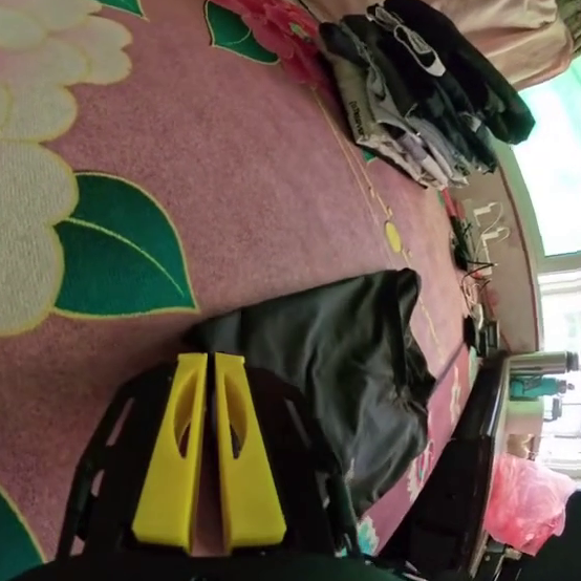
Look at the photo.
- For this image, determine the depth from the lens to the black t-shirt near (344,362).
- 29.7 cm
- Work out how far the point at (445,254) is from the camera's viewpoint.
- 75.1 cm
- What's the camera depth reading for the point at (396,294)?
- 38.8 cm
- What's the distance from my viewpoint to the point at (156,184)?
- 20.6 cm
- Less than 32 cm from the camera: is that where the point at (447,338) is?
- no
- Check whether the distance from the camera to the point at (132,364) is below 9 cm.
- no
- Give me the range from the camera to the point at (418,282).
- 44.1 cm
